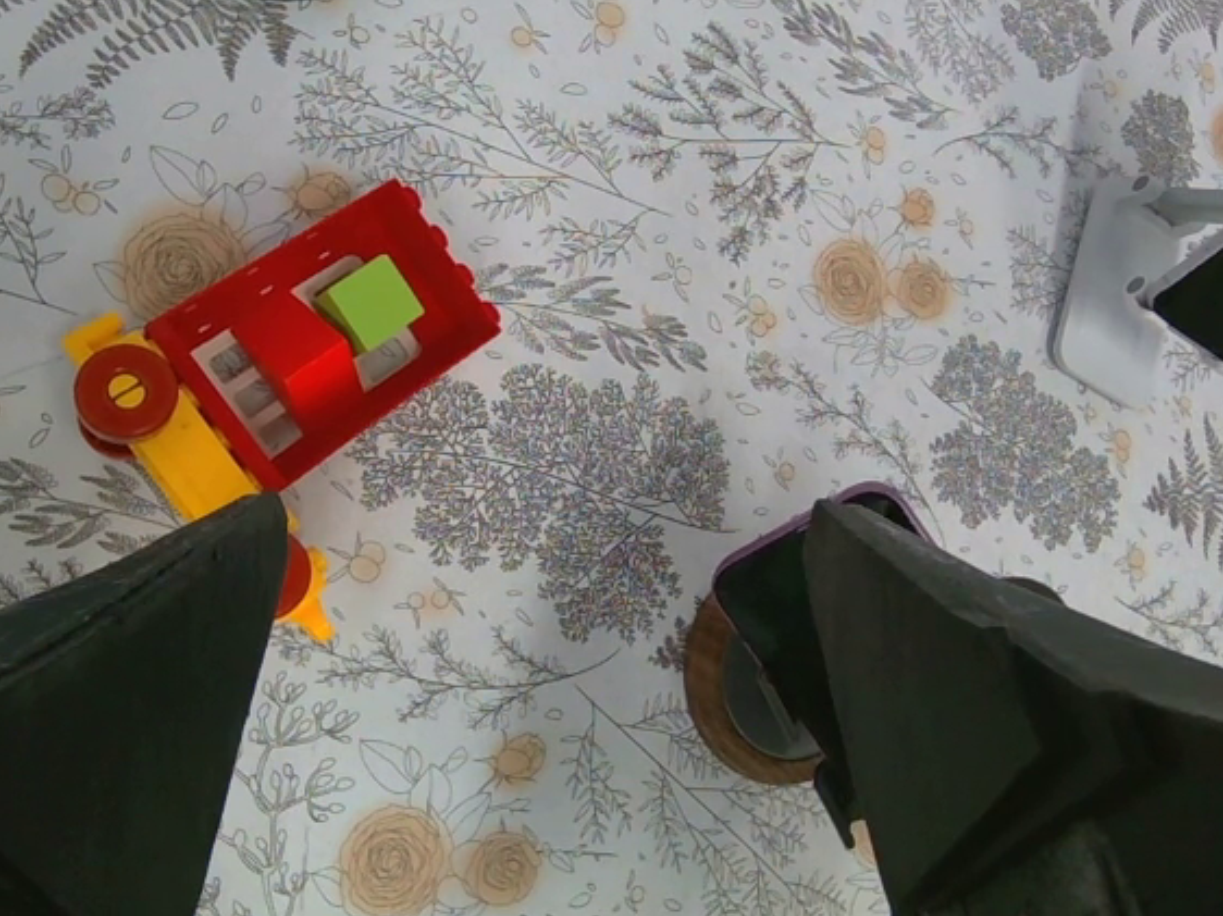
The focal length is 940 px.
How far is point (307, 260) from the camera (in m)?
0.318
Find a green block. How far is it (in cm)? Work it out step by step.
Position in the image: (371, 307)
Endpoints: (337, 327), (405, 283)
Apparent size = sqrt((405 - 337)^2 + (327 - 283)^2) = 81 px
Actual size: about 2.7 cm
Depth = focal length * actual size / apparent size = 940 * 2.7 / 81 = 31.3 cm
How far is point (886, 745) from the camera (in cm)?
11.5
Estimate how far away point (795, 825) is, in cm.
38.6
